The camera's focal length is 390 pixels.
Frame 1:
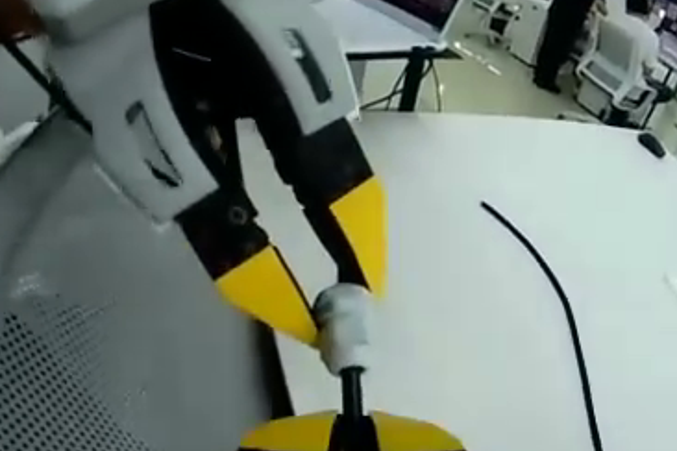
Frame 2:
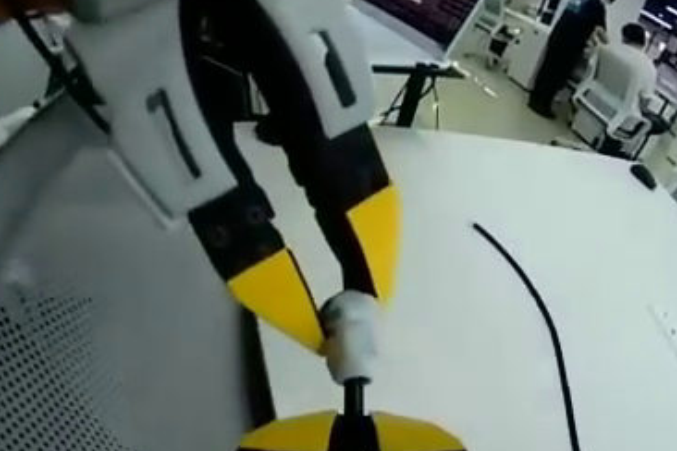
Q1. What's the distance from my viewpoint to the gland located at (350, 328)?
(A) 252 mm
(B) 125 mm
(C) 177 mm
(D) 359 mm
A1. B

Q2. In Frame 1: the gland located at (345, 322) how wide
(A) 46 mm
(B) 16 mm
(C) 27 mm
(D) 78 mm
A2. B

